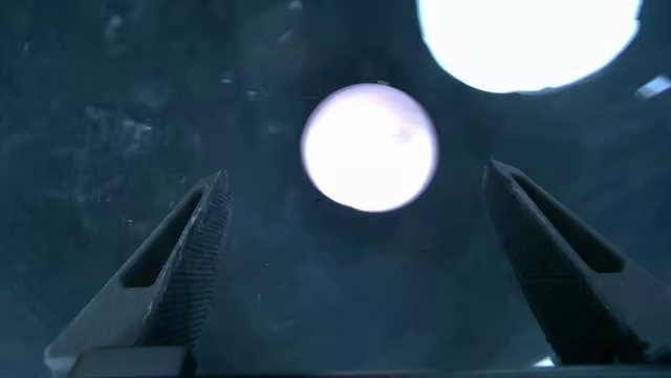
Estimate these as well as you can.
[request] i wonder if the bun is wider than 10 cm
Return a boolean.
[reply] False
